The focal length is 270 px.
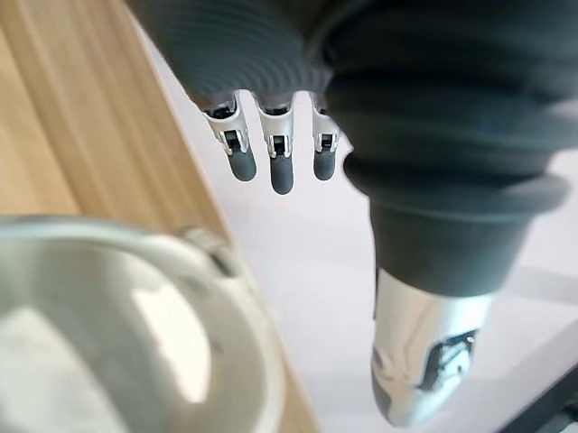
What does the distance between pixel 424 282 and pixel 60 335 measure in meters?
0.16

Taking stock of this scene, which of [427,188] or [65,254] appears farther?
[65,254]

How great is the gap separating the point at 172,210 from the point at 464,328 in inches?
6.07

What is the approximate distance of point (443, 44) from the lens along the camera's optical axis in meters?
0.04

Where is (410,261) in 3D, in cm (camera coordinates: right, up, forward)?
(2.7, -0.9, 6.5)

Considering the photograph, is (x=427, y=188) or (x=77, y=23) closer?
(x=427, y=188)

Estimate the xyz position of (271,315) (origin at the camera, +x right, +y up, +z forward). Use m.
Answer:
(-0.021, -0.073, 0.218)

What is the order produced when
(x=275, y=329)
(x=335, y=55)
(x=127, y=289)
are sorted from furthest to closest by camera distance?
(x=275, y=329)
(x=127, y=289)
(x=335, y=55)

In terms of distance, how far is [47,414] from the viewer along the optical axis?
106mm

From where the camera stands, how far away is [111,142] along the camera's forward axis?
5.78 inches

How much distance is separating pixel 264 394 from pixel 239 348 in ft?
0.10

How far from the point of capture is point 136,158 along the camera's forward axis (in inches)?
6.05

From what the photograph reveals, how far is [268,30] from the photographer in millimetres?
54

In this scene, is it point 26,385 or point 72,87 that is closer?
point 26,385

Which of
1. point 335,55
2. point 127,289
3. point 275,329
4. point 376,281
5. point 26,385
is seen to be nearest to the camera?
point 335,55

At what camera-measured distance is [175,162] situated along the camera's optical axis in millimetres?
169

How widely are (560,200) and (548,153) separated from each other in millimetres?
25

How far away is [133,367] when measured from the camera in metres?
0.14

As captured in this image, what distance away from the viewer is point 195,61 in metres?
0.06

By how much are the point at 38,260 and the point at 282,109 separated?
126 mm

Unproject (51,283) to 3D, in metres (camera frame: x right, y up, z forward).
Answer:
(-0.112, -0.027, 0.124)

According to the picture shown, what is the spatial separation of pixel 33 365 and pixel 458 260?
15.9cm

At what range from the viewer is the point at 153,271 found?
0.456 ft
